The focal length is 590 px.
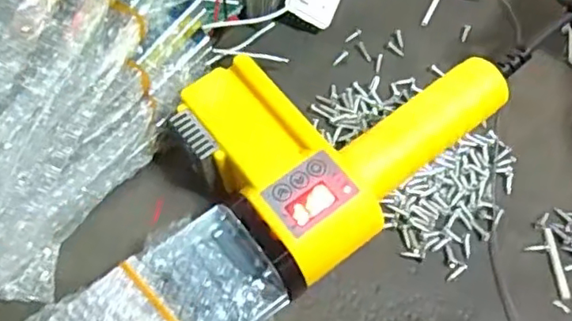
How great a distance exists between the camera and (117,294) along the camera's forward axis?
0.28 m

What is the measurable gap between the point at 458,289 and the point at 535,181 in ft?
0.30

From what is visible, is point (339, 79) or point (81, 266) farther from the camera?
point (339, 79)

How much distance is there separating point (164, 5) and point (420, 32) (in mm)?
217

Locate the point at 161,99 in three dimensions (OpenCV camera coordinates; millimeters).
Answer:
(-65, -32, 311)

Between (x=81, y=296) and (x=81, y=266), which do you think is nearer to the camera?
(x=81, y=296)

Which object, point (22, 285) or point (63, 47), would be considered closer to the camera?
point (63, 47)

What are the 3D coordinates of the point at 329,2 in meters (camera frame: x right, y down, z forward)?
(0.030, -0.108, 0.404)

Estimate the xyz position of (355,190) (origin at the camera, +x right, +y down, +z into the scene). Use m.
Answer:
(0.033, 0.014, 0.279)

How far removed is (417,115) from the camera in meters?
0.31

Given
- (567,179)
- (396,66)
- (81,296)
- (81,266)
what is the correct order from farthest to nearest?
(396,66) > (567,179) > (81,266) > (81,296)

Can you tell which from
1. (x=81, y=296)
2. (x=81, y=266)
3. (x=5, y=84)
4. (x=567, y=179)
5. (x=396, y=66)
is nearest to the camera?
(x=5, y=84)

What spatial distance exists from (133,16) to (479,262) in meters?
0.22

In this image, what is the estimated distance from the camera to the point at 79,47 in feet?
0.78

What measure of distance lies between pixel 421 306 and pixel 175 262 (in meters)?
0.13

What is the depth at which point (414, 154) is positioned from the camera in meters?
0.30

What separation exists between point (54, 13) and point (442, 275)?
0.752 feet

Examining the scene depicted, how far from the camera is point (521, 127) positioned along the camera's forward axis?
379mm

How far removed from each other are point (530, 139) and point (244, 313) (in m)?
0.22

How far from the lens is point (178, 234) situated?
0.28 meters

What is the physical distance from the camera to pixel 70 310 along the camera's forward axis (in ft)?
0.89

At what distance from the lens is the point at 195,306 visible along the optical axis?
27.1cm

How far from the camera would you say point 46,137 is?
0.24 m
